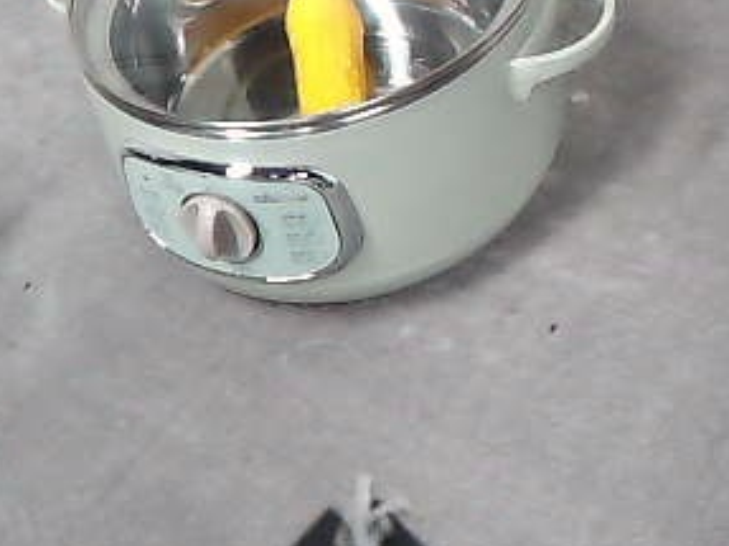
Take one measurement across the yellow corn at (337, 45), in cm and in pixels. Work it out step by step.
Actual size ≈ 3.9 cm
Opposite edges: (291, 53), (364, 41)
Size in the image = √((364 − 291)² + (53 − 41)²) = 74 px
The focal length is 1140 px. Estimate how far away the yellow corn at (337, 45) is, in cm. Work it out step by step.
Depth = focal length × actual size / size in the image = 1140 × 3.9 / 74 = 60.1 cm
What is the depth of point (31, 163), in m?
0.712
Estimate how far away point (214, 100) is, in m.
0.626
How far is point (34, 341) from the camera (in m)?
0.621
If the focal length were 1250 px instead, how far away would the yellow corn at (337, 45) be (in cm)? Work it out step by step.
Depth = focal length × actual size / size in the image = 1250 × 3.9 / 74 = 65.9 cm
